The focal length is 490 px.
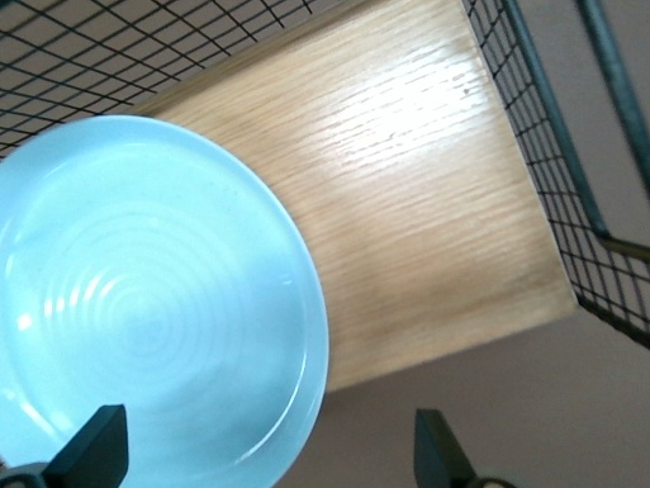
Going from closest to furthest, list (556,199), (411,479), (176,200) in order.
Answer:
(556,199)
(176,200)
(411,479)

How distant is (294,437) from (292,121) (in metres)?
0.13

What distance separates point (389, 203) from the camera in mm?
207

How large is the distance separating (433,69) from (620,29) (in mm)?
210

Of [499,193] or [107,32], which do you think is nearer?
[499,193]

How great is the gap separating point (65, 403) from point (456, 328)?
19.1 cm

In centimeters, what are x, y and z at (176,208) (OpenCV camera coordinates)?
(-6.7, -1.6, 22.0)

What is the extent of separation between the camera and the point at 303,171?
21.2 centimetres

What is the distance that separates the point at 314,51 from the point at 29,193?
0.489 feet

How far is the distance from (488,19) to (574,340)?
244 mm

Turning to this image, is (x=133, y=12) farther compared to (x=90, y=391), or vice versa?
(x=133, y=12)

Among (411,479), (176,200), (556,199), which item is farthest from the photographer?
(411,479)

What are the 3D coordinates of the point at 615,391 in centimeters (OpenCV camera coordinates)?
(20.3, 10.3, 34.8)

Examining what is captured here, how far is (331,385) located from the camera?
22.0 cm

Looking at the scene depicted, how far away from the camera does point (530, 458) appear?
36.3cm

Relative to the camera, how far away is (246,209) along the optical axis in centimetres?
21.3

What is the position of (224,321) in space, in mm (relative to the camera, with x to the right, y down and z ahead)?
(-46, 35, 222)

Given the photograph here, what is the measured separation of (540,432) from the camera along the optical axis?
36.0 cm

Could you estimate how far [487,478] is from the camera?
0.367 feet

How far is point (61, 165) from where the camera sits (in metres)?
0.22

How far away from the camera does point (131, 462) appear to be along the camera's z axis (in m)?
0.23

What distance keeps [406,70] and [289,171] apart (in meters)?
0.06

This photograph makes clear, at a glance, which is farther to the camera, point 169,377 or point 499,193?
point 169,377
